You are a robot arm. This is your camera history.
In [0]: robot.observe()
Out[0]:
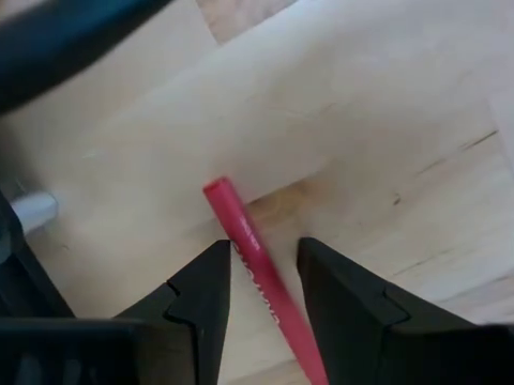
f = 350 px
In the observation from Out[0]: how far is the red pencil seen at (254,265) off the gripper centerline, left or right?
left 0.5cm
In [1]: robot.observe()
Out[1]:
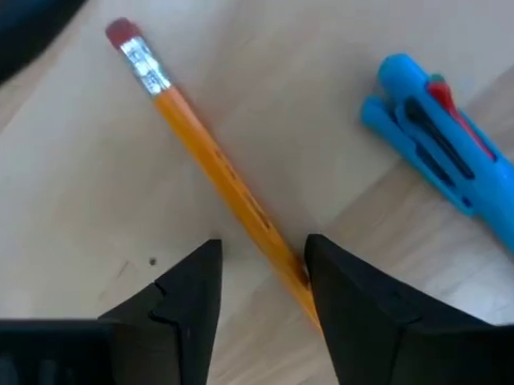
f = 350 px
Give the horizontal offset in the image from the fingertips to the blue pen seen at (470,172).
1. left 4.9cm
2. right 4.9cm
2
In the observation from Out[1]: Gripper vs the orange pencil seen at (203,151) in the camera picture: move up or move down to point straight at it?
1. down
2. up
2
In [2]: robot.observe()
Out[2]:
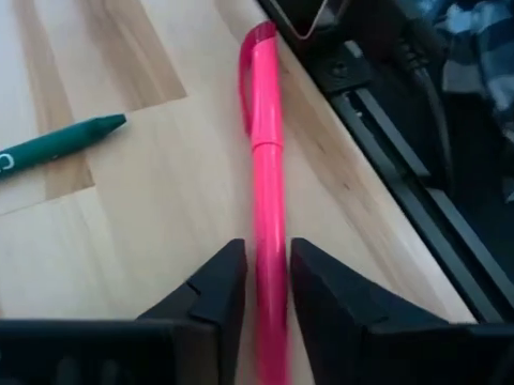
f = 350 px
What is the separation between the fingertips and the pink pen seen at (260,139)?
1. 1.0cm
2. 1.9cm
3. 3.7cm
3
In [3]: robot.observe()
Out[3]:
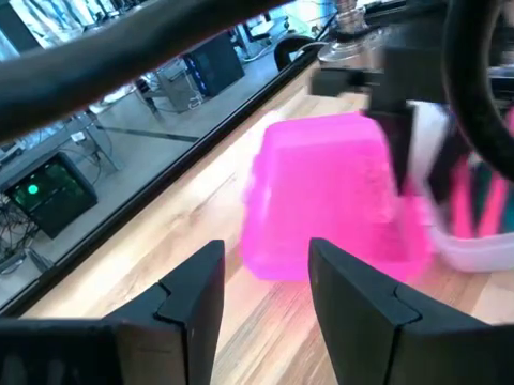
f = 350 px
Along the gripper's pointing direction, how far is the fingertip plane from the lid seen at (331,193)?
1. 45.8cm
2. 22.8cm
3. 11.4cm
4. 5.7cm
2
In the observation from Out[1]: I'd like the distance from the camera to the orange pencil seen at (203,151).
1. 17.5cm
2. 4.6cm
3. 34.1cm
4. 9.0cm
4
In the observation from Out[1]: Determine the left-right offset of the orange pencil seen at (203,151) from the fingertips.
left 1.9cm
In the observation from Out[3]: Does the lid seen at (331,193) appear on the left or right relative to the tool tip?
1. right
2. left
1
